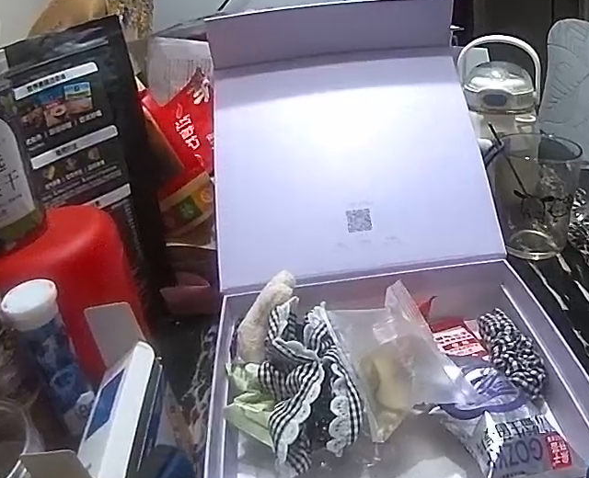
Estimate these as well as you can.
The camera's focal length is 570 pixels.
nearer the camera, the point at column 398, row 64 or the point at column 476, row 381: point at column 476, row 381
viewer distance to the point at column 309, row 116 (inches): 19
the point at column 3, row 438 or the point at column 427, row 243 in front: point at column 3, row 438
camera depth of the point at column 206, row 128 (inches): 23
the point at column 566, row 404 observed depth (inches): 12
